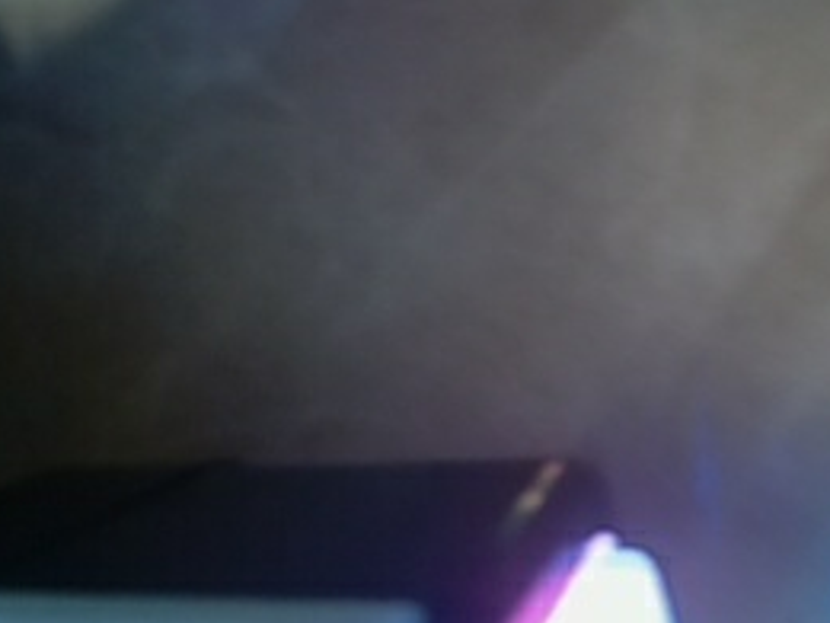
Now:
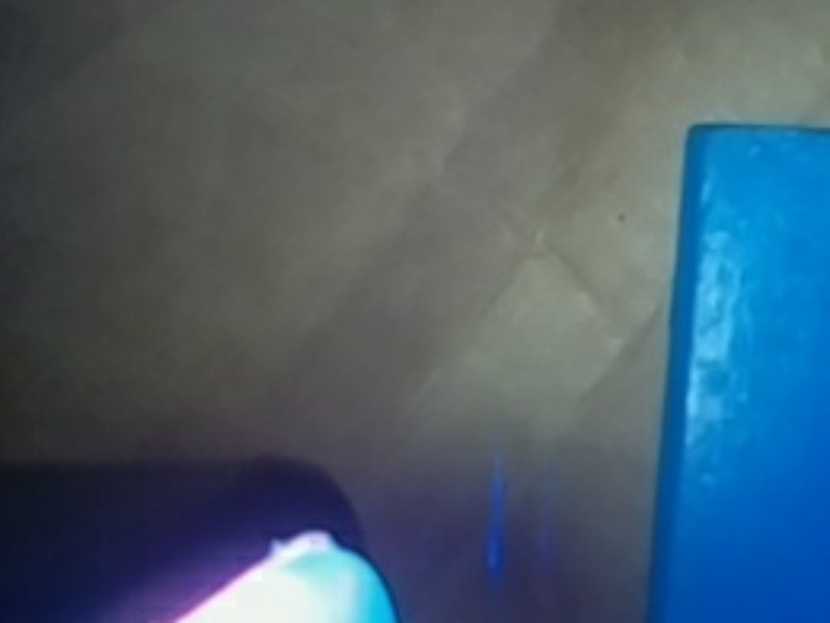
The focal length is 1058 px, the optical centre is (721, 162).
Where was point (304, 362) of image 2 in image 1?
[745, 288]
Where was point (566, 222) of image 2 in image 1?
out of view
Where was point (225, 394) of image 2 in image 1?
[686, 316]
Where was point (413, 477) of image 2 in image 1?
out of view
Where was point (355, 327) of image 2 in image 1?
[784, 256]
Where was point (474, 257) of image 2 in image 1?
out of view
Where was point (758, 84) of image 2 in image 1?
out of view
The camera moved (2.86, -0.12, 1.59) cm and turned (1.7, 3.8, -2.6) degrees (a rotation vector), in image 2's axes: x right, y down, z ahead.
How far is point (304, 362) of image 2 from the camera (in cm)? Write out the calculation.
Match in image 1: (745, 288)
Lens distortion: small
Without the rotation = (745, 288) rotated by (-1.7, -3.8, 2.6) degrees = (668, 319)
Parallax in x = 668 - 304 = 364 px
Pixels from centre = 668 - 721 = -53 px
Depth = (focal length * move right - pixels from centre * move ahead) / parallax = (1058 * 2.86 - (-53) * 1.59) / 364 = (3025.88 - (-84.27)) / 364 = 3110.15 / 364 = 8.5 cm
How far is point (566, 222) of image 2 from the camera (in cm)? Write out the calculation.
Match in image 1: out of view, so can't triangulate
Depth: about 9.0 cm
